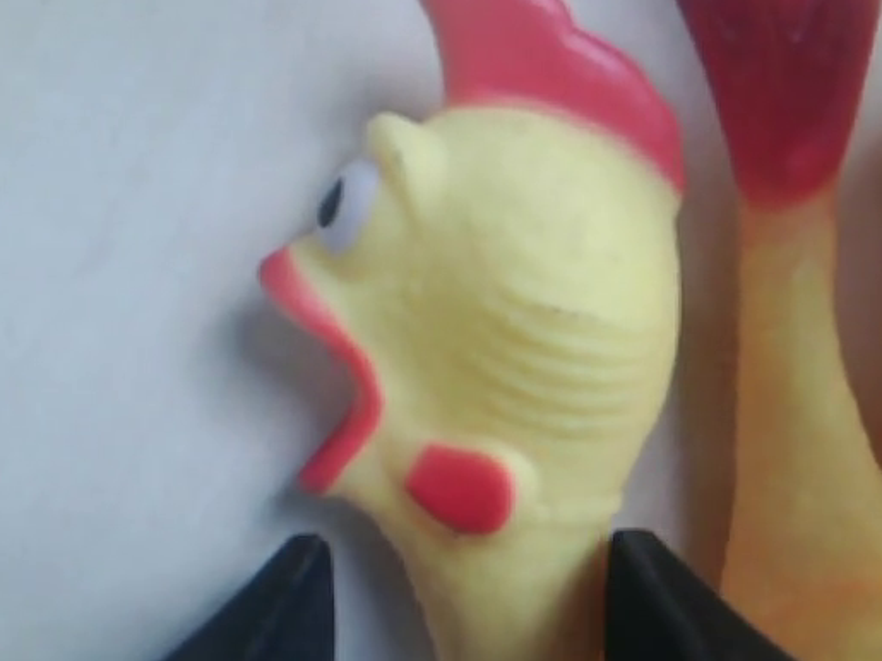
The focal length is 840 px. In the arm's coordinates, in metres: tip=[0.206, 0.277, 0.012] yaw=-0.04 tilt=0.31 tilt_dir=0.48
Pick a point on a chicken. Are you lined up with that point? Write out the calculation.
Chicken: pixel (487, 266)
Spot straight below the gripper: (467, 591)
Error right in the picture: about -0.002 m
Error up in the picture: about 0.047 m
Picture right, in the arm's axes = (cos(yaw), sin(yaw)) = (cos(-0.04), sin(-0.04)) = (0.999, -0.040)
Picture up, in the arm's axes = (-sin(yaw), cos(yaw)) = (0.040, 0.999)
Move = error right * picture right + error up * picture up = -0.002 * (0.999, -0.040) + 0.047 * (0.040, 0.999) = (0.000, 0.047) m
New position = tip + move = (0.206, 0.277) + (0.000, 0.047) = (0.206, 0.324) m
Length of the move = sqrt(0.000^2 + 0.047^2) = 0.047 m
Lined up (within 0.02 m)? 0.047 >= 0.02, so no
